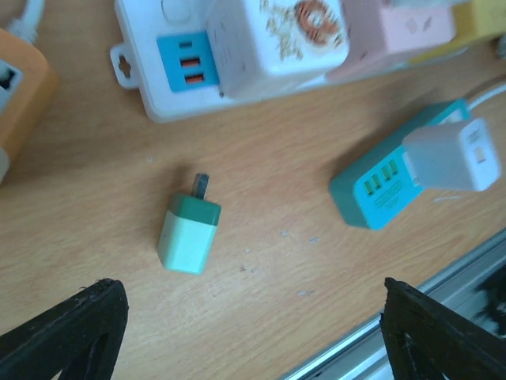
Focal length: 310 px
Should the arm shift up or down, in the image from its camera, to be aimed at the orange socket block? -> up
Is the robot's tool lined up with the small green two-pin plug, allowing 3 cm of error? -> No.
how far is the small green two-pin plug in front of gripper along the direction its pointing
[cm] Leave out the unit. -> 7.9
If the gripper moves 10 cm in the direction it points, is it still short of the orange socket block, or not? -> No.
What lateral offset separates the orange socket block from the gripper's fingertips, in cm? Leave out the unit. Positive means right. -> -12.0
